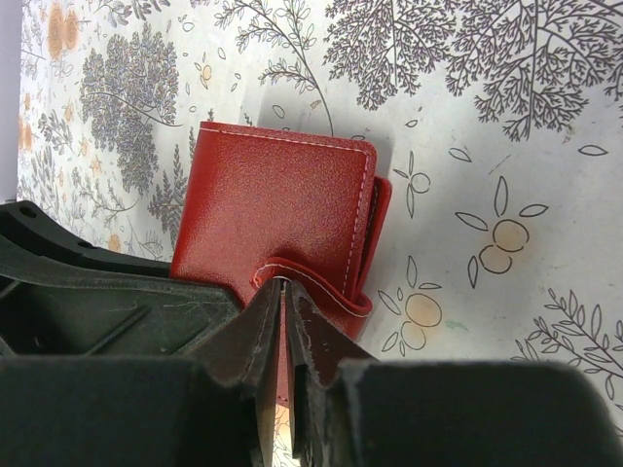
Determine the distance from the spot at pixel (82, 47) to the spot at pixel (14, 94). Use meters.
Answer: 0.245 meters
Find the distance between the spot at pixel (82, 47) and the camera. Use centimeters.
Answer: 32.0 centimeters
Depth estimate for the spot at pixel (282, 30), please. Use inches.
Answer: 6.8 inches
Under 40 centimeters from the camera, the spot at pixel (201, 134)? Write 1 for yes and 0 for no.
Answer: 1
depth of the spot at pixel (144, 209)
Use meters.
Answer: 0.268 meters
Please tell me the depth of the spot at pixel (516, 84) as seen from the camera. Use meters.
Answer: 0.117 meters
